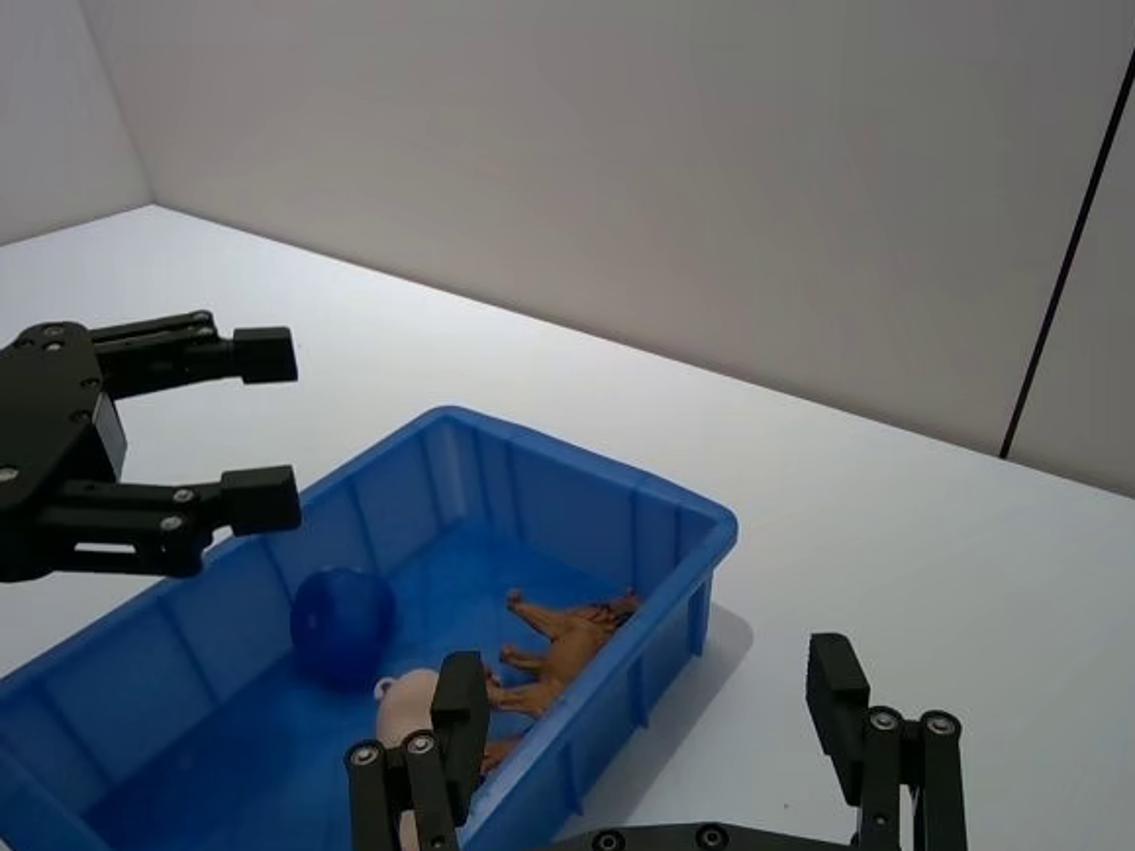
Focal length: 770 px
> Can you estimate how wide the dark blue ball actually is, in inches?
Best guess: 1.7in.
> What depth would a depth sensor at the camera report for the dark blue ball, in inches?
I'd estimate 13.1in.
